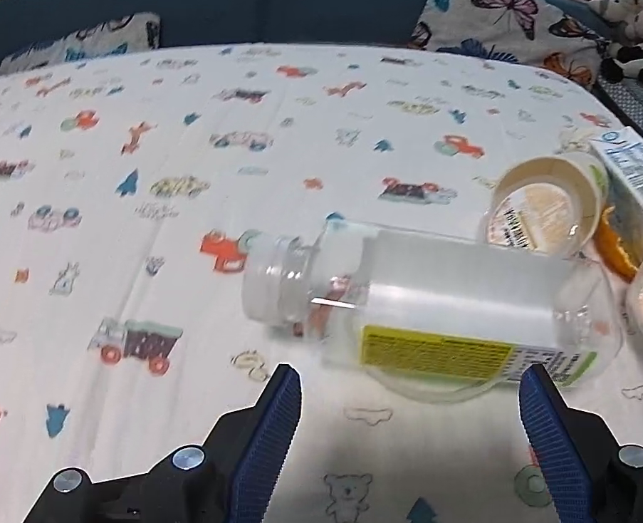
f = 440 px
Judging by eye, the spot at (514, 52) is 41.2 inches from the camera.
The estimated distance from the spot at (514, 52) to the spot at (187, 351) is 47.4 inches.
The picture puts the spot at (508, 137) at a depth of 15.2 inches.
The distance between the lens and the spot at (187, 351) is 8.4 inches.
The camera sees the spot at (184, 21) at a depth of 44.1 inches.
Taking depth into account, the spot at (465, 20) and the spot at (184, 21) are 31.9 inches apart.
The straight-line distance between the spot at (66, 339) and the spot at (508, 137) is 15.8 inches.
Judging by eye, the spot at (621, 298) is 9.6 inches from the camera.
